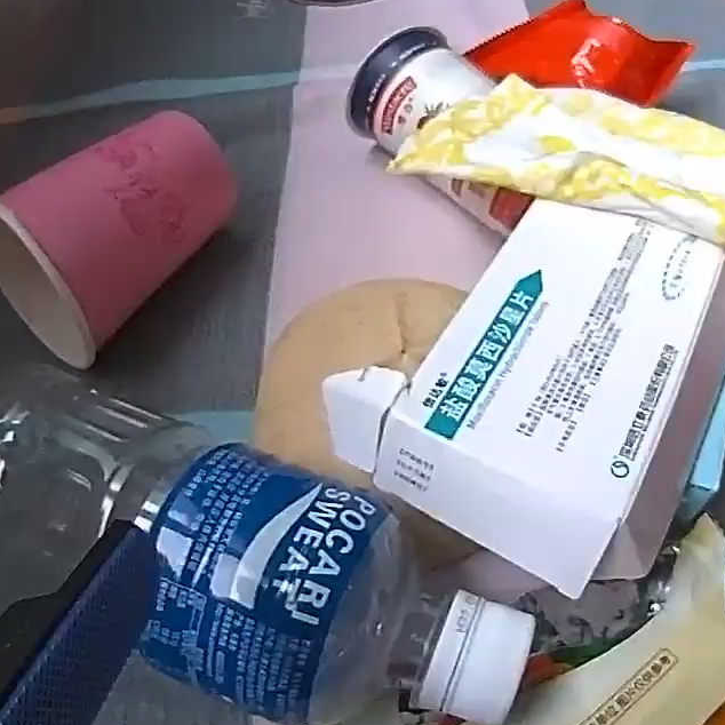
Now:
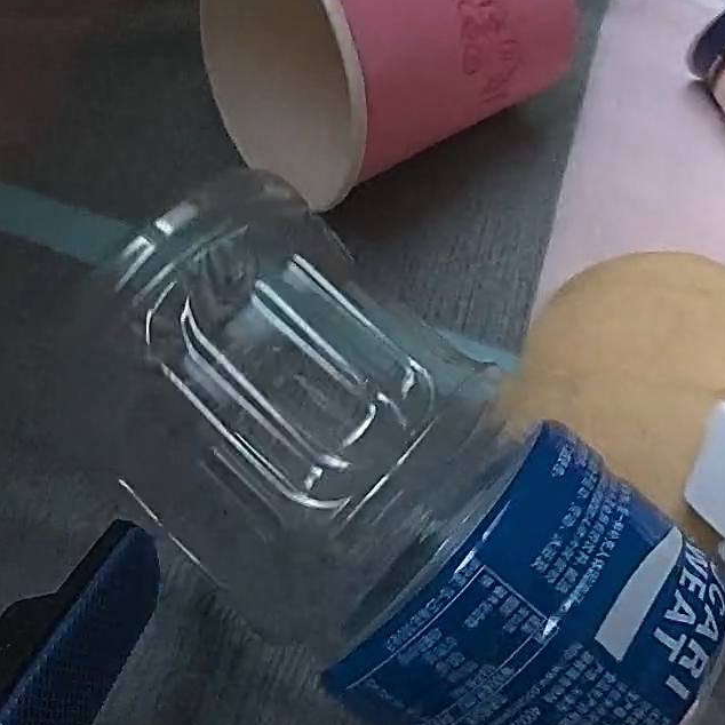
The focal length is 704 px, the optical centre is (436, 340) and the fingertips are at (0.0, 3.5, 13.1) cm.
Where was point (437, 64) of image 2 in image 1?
[114, 242]
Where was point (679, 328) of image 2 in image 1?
[336, 341]
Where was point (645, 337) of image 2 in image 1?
[315, 358]
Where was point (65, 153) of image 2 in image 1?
out of view
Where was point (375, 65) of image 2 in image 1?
[68, 265]
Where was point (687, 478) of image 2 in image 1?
[333, 442]
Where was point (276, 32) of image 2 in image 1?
[26, 261]
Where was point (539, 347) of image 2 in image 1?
[262, 398]
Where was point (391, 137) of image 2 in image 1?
[110, 304]
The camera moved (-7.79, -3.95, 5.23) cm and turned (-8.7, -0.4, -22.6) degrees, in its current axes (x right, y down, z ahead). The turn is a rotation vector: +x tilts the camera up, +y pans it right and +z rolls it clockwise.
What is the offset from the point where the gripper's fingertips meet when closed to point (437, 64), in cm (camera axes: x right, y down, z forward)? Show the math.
Match in image 1: (114, 242)
Lens distortion: too large to triangulate
Depth by eye ≈ 15.0 cm
Right of the camera ≈ 0.0 cm
Down from the camera ≈ -6.2 cm
Offset = (right, down, depth) - fingertips = (0.0, -6.2, 15.0) - (0.0, 3.5, 13.1) = (0.0, -9.7, 1.9) cm
Would the fingertips close on that exact spot? no
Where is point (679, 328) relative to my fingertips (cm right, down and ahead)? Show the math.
Match in image 1: (336, 341)
Lens distortion: small
With the camera's turn undone = (336, 341) rotated by (8.7, 0.4, 22.6) degrees = (368, 198)
Parallax in x = 368 - 679 = -311 px
Pixels from centre = 368 - 436 = -68 px
Depth = (focal length * move right - pixels from centre * move ahead) / parallax = (704 * (-7.79) - (-68) * 5.23) / (-311) = (-5484.16 - (-355.64)) / (-311) = -5128.52 / (-311) = 16.5 cm
Right of the camera ≈ 6.0 cm
Down from the camera ≈ -0.3 cm
Offset = (right, down, depth) - fingertips = (6.0, -0.3, 16.5) - (0.0, 3.5, 13.1) = (6.0, -3.8, 3.4) cm
Would the fingertips close on that exact spot? no
